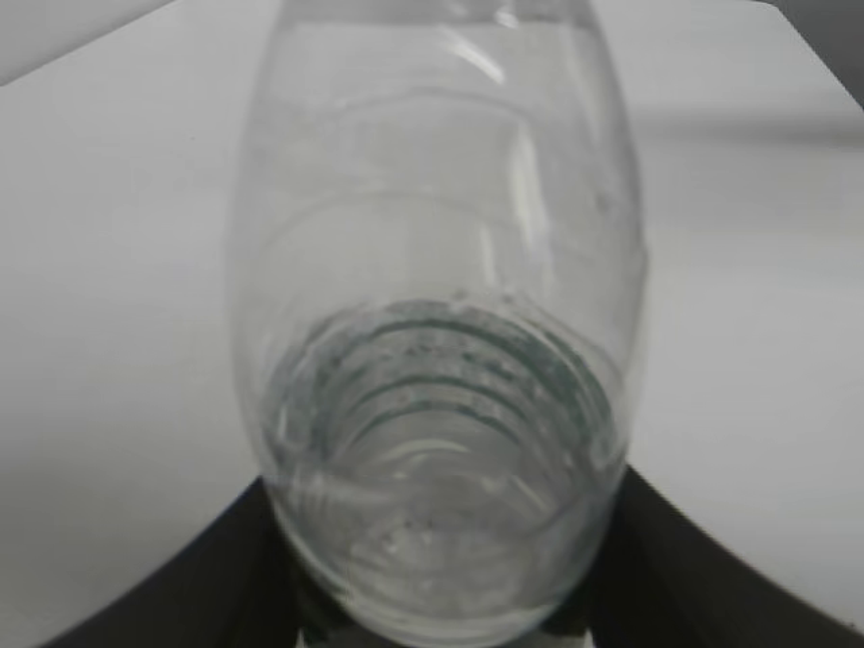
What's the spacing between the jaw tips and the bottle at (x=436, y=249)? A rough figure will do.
18 cm

